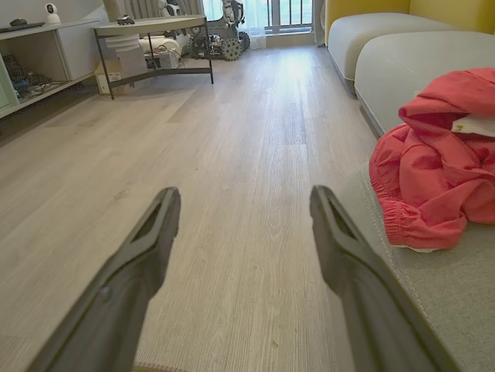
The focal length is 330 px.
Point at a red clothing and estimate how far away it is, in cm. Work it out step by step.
Pixel: (450, 178)
Edges: (461, 71), (482, 222)
Size in the image = √((482 − 461)² + (222 − 71)²) = 152 px
Actual size ≈ 15.4 cm
Depth = focal length × actual size ÷ size in the image = 330 × 15.4 ÷ 152 = 33.4 cm
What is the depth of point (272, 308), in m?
0.687
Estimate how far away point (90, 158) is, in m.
1.455
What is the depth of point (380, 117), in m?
1.180
